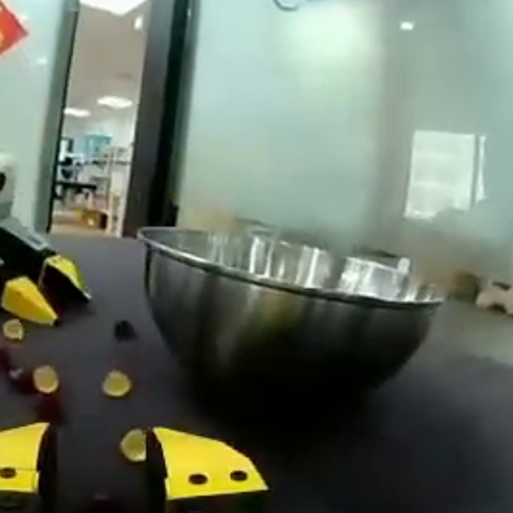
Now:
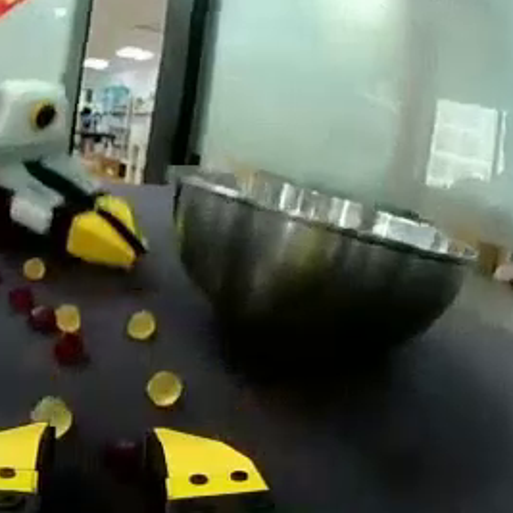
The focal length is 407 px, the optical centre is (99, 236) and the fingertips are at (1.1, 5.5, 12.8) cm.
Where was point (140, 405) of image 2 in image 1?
[116, 460]
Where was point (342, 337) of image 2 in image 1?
[311, 389]
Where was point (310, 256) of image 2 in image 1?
[275, 319]
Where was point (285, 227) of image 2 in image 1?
[250, 292]
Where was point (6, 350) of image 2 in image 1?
out of view
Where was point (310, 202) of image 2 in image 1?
[280, 256]
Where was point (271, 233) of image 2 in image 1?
[237, 298]
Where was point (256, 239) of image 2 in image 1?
[222, 304]
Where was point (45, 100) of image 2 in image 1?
out of view
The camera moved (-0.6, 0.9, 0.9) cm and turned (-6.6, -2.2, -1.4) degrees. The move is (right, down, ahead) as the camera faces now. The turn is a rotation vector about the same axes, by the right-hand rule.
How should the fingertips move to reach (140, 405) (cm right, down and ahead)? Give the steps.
Same point in image 1: (116, 460)
Lens distortion: too large to triangulate
Estimated depth ≈ 16.1 cm
Right of the camera ≈ 1.8 cm
Down from the camera ≈ 7.2 cm
From the fingertips = (right, down, depth) - fingertips = (1.8, 7.2, 16.1) - (1.1, 5.5, 12.8) = (0.7, 1.7, 3.3) cm
Would closing now pinch that exact spot? no
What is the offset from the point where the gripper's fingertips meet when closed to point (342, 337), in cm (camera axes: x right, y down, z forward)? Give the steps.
Same point in image 1: (311, 389)
Lens distortion: too large to triangulate
Estimated depth ≈ 15.5 cm
Right of the camera ≈ 10.9 cm
Down from the camera ≈ 4.5 cm
From the fingertips = (right, down, depth) - fingertips = (10.9, 4.5, 15.5) - (1.1, 5.5, 12.8) = (9.8, -1.0, 2.7) cm
Would closing now pinch that exact spot? no
